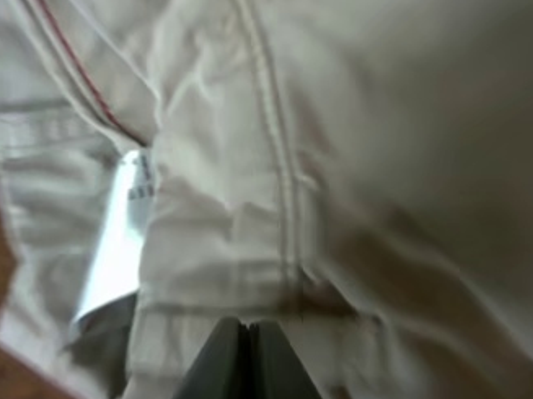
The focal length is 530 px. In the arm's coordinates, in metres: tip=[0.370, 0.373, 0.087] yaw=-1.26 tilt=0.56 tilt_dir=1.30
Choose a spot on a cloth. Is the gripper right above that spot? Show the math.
Cloth: pixel (422, 57)
Spot straight below the gripper: (380, 225)
Error right in the picture ≈ 0.012 m
Error up in the picture ≈ 0.056 m
Picture right, in the arm's axes = (cos(yaw), sin(yaw)) = (cos(-1.26), sin(-1.26)) = (0.306, -0.952)
Picture up, in the arm's axes = (-sin(yaw), cos(yaw)) = (0.952, 0.306)
Move = error right × picture right + error up × picture up = 0.012 × (0.306, -0.952) + 0.056 × (0.952, 0.306) = (0.057, 0.006) m
Target = tip + move = (0.370, 0.373) + (0.057, 0.006) = (0.427, 0.379) m
Distance to move = √(0.057² + 0.006²) = 0.057 m
Lined up (within 0.02 m)? 0.057 ≥ 0.02, so no
